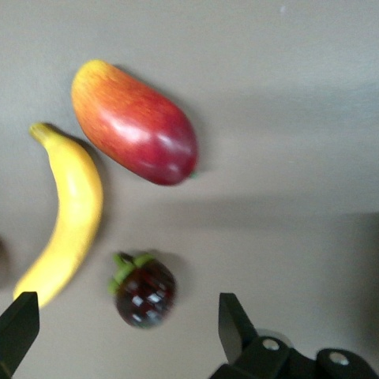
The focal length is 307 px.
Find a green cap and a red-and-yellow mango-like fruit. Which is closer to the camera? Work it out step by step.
Green cap: at (124, 273), depth ≈ 28.3 cm
Red-and-yellow mango-like fruit: at (134, 122), depth ≈ 22.3 cm
Depths: 22.3 < 28.3
Closer: red-and-yellow mango-like fruit
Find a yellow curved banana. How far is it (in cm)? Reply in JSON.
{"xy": [72, 208], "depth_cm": 26.9}
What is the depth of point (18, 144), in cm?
29.6
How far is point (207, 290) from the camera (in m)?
0.31
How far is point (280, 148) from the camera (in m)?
0.27
